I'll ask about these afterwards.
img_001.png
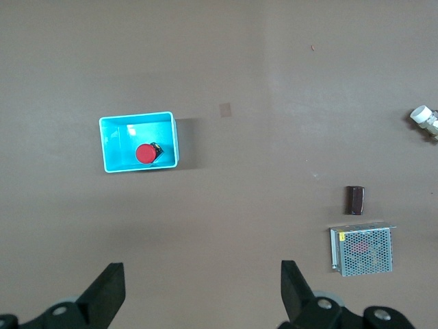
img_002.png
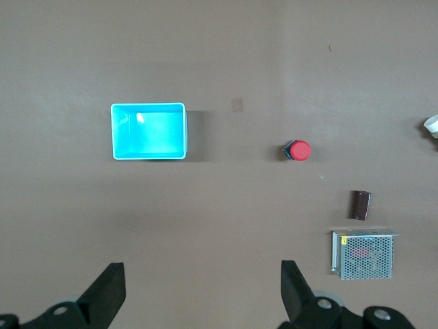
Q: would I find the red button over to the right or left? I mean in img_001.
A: left
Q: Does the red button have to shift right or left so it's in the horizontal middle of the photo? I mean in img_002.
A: left
